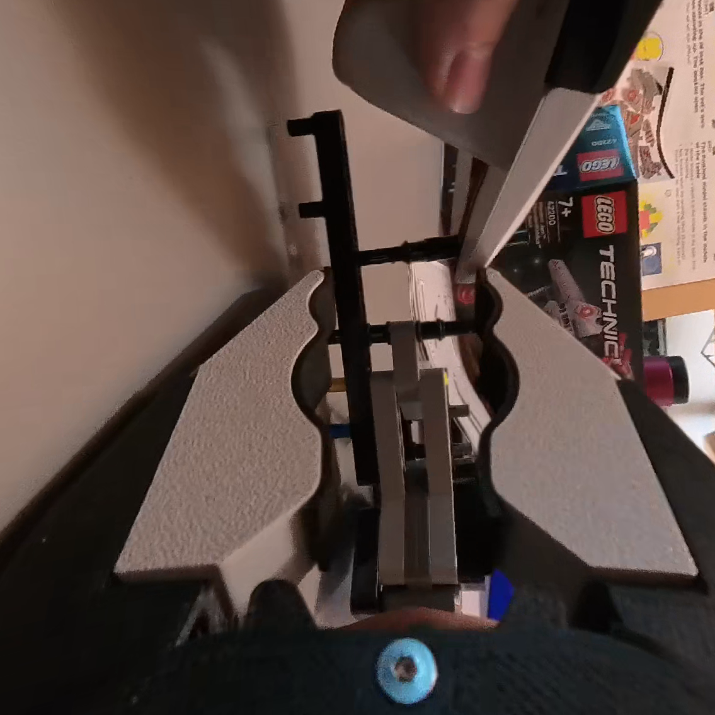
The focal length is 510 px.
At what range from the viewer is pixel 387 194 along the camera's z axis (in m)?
0.252

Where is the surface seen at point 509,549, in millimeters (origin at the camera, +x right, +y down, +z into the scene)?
(22, 27, 73)

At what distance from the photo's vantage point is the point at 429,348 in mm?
288

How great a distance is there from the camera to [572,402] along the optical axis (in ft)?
0.278

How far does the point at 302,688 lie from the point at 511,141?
11.6 centimetres

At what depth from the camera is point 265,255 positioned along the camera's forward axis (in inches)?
5.61

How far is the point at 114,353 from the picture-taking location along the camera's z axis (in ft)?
0.311

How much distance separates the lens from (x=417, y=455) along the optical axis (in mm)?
169

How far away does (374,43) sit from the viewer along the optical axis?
0.111m

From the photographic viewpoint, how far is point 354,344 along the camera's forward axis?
6.22 inches

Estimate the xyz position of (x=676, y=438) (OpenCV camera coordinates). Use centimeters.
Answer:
(5.1, 1.3, 7.7)

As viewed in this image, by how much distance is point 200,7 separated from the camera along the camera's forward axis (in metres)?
0.119

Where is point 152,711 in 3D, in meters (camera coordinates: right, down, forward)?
(-0.018, 0.032, 0.052)
